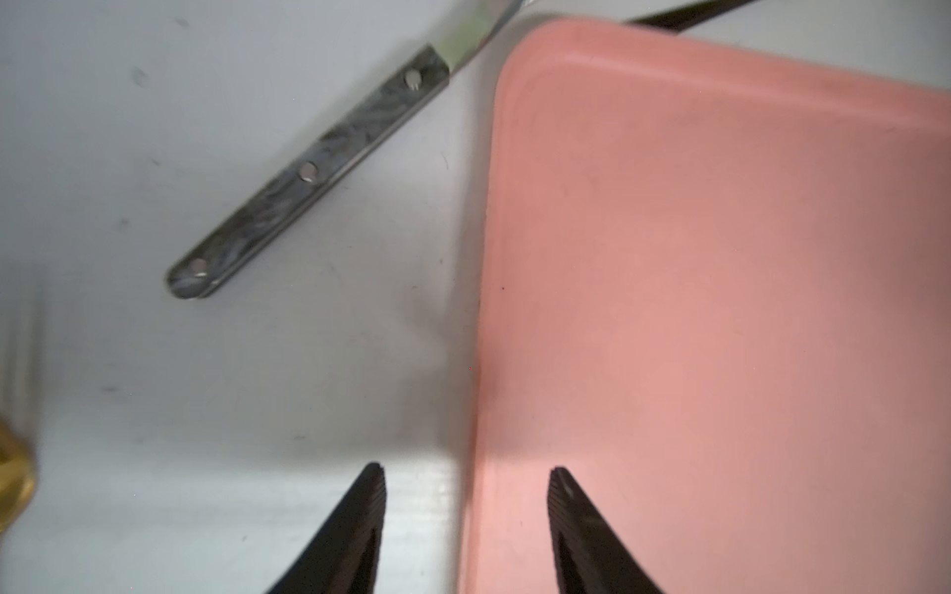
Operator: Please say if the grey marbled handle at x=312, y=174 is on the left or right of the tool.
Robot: Left
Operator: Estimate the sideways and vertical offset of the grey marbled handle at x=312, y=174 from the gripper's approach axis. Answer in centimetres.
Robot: Left 5.3 centimetres; up 7.0 centimetres
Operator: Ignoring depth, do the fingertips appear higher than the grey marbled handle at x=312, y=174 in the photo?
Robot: No
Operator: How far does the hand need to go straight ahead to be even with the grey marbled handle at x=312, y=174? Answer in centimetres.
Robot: ~5.4 centimetres
